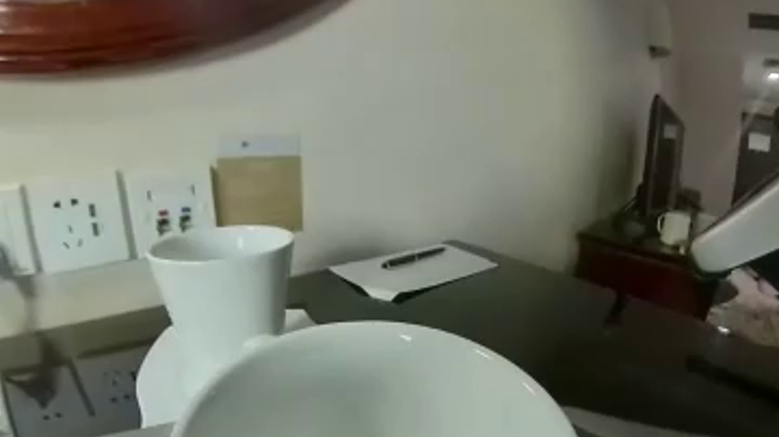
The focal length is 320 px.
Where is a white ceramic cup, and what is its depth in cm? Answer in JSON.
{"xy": [223, 280], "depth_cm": 15.1}
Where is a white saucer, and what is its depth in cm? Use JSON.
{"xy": [161, 396], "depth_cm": 17.1}
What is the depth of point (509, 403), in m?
0.084
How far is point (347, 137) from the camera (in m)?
0.411
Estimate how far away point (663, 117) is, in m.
0.868
